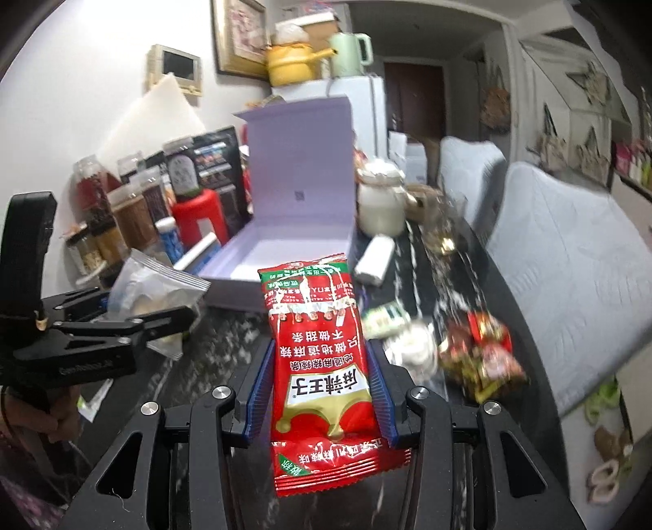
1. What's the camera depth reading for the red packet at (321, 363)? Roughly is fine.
Close to 11 centimetres.
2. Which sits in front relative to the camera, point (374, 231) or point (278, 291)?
Point (278, 291) sits closer.
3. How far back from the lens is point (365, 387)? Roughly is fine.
Estimated at 10 centimetres.
